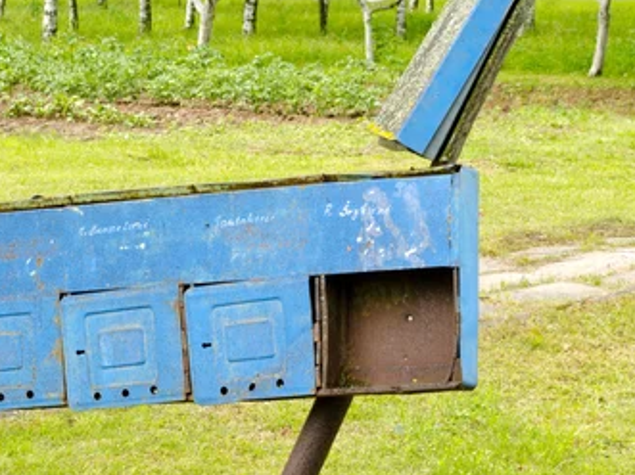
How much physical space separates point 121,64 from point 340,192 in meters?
19.2

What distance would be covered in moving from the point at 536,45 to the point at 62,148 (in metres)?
16.5

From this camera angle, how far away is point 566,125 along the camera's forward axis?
20.2 metres

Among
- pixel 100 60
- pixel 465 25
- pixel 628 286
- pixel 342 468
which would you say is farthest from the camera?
pixel 100 60

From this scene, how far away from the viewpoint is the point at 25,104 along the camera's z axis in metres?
19.7

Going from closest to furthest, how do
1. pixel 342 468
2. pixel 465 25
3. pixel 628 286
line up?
pixel 465 25 → pixel 342 468 → pixel 628 286

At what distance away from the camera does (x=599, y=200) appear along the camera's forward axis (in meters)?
13.8

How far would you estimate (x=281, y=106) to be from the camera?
67.8ft

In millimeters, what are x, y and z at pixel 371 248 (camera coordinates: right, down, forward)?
(127, 25, 3665)

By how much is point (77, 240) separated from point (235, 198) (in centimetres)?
45

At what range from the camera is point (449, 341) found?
3698 mm

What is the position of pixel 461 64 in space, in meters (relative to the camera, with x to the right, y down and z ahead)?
(0.34, -0.41, 3.66)

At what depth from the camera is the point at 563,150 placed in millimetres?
17183

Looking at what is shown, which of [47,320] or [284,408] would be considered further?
[284,408]

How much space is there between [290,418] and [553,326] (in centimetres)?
216

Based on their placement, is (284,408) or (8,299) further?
(284,408)

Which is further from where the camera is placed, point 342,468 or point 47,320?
point 342,468

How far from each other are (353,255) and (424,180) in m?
0.26

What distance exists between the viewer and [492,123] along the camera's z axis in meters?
20.5

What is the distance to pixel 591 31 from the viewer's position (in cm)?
3442

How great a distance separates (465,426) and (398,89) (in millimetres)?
2899

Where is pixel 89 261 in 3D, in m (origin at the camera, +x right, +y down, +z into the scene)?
(-0.59, 0.06, 3.91)

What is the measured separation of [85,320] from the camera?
3.91 meters
